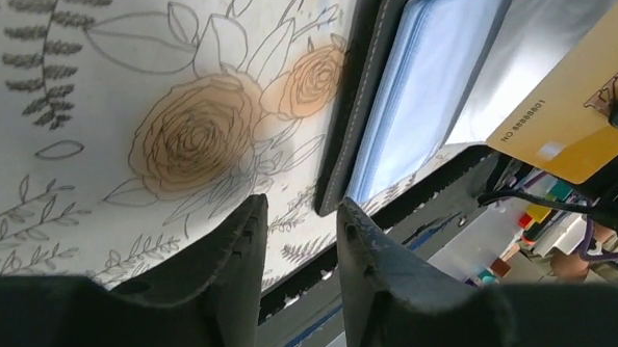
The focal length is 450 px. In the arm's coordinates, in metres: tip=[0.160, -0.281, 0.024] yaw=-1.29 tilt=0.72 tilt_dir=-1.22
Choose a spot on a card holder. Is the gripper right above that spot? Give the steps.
Card holder: pixel (369, 55)
Where the gripper would land: (271, 177)
Error right in the picture ~ 0.034 m
Error up in the picture ~ 0.040 m
Picture right, in the arm's axes = (cos(yaw), sin(yaw)) = (cos(-1.29), sin(-1.29)) = (0.277, -0.961)
Picture up, in the arm's axes = (-sin(yaw), cos(yaw)) = (0.961, 0.277)
Move = error right * picture right + error up * picture up = 0.034 * (0.277, -0.961) + 0.040 * (0.961, 0.277) = (0.048, -0.022) m
Goal = tip + move = (0.160, -0.281) + (0.048, -0.022) = (0.208, -0.303) m
Length of the move = sqrt(0.048**2 + (-0.022)**2) = 0.053 m
Lined up (within 0.02 m)? 0.053 >= 0.02, so no
